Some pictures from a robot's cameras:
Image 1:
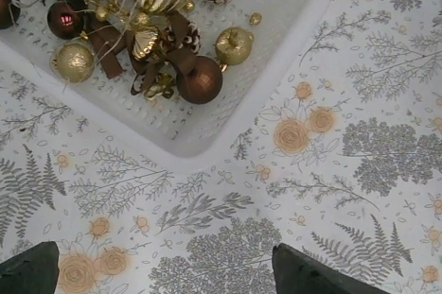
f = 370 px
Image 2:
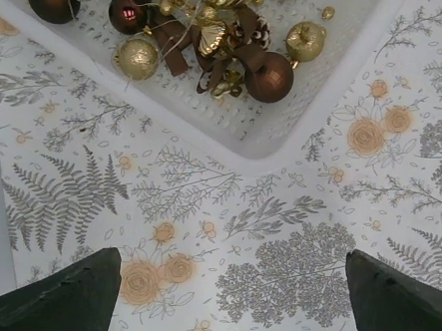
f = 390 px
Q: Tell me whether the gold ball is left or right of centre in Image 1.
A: left
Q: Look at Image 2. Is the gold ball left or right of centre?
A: left
